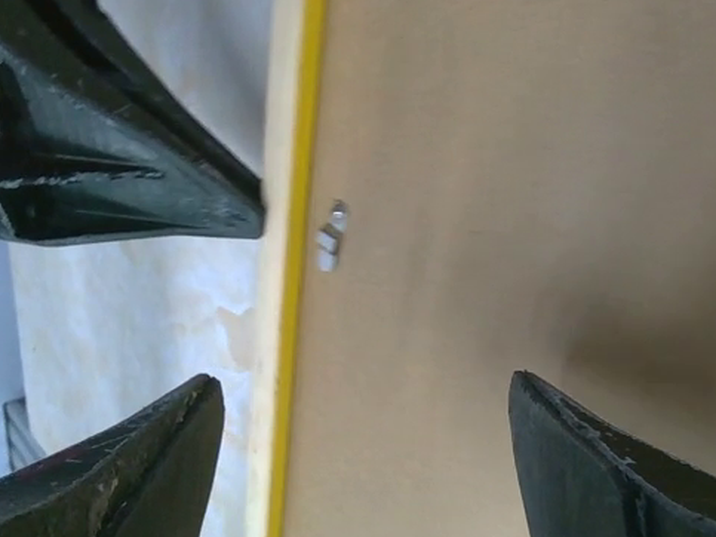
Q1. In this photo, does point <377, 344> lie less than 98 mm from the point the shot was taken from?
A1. nope

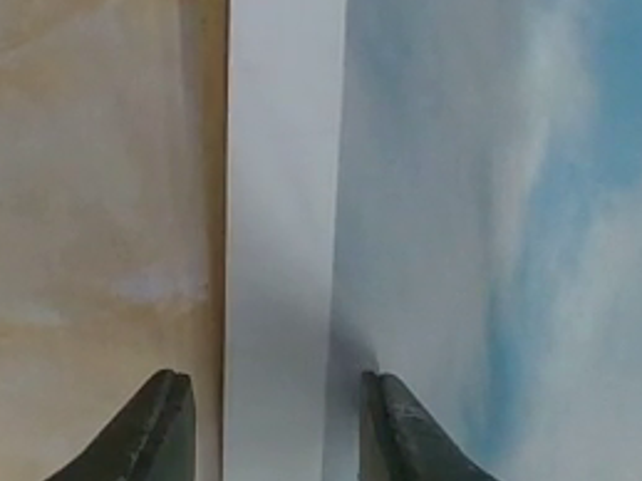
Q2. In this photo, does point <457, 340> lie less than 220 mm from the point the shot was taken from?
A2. yep

